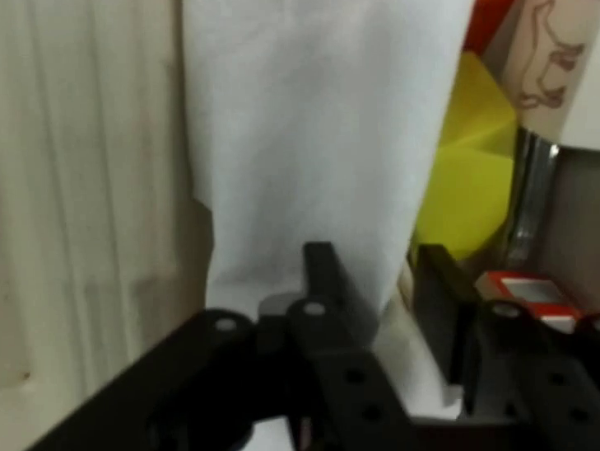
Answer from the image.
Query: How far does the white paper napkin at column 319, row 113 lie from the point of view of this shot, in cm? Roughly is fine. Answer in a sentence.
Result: I'd say 15 cm.
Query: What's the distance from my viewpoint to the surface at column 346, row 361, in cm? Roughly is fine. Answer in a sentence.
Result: I'd estimate 10 cm.
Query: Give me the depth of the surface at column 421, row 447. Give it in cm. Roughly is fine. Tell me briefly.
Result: About 8 cm from the camera.
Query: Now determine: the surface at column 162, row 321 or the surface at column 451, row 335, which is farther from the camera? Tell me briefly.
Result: Probably the surface at column 162, row 321.
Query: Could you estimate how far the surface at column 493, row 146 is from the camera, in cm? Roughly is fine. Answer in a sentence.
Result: The surface at column 493, row 146 sits about 14 cm away.
